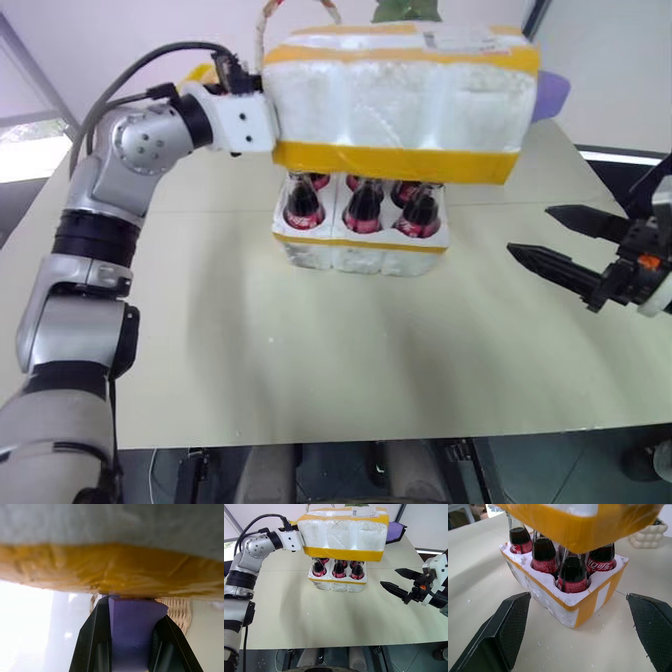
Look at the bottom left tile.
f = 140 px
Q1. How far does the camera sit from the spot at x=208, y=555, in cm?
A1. 4.5

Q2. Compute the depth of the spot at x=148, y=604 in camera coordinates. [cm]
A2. 6.5

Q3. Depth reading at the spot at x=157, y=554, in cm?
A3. 4.6

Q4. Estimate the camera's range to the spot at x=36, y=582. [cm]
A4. 7.2

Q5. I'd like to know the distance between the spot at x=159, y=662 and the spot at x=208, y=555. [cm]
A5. 5.2

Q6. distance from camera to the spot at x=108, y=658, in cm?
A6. 6.0

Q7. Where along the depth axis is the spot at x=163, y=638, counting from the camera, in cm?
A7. 6.2

